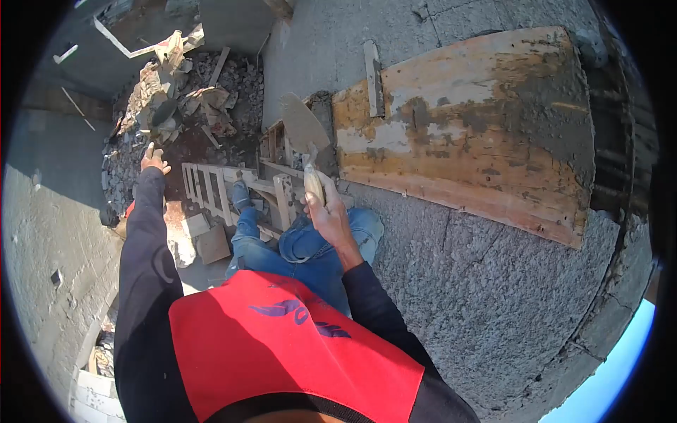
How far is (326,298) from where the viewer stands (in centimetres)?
60.9

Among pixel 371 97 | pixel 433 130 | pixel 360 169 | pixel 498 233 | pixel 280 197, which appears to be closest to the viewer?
pixel 498 233

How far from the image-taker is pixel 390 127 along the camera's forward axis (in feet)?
1.58

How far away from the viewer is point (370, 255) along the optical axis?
1.859 ft

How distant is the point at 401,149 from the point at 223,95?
8.165 feet

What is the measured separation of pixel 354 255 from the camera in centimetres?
39.5

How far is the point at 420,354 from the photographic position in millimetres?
304

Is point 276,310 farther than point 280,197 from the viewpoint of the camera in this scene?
No

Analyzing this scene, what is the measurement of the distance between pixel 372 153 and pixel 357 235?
227 mm

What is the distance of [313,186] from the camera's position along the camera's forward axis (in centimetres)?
41.3

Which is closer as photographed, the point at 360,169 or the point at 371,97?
the point at 371,97

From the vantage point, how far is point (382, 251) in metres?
0.63

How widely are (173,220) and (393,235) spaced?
3.38m

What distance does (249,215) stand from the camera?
1.06 meters

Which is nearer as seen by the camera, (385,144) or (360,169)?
(385,144)

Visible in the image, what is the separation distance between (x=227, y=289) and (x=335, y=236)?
0.22 m

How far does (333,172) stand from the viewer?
80.0 centimetres

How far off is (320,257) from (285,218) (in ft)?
1.16

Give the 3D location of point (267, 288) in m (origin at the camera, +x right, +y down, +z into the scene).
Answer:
(-0.129, 0.140, 0.380)

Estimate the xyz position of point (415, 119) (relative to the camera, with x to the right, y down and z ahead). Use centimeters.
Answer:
(16.5, -19.7, 40.3)

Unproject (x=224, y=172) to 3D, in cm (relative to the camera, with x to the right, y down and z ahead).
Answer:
(-77.0, -28.6, 133.7)

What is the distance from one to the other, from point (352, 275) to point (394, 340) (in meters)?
0.15

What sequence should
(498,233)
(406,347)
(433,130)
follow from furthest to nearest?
(433,130)
(406,347)
(498,233)
